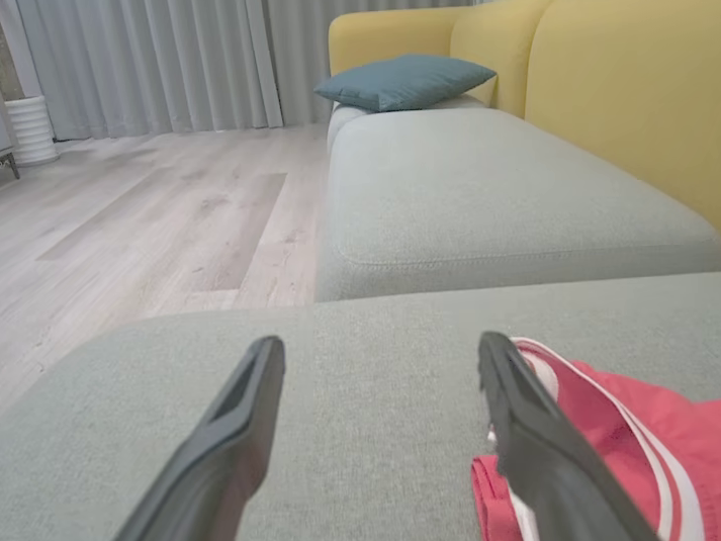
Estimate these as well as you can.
Prompt: Camera-to-point at [540, 37] range, in m? Answer in a sentence.
Response: The camera sees the point at [540, 37] at a depth of 1.44 meters.

Prompt: Camera-to-point at [197, 278] range, in m? Answer in a sentence.
Response: The camera sees the point at [197, 278] at a depth of 1.41 meters.

Prompt: Camera-to-point at [70, 499] range, in m? Answer in a sentence.
Response: The camera sees the point at [70, 499] at a depth of 0.28 meters.

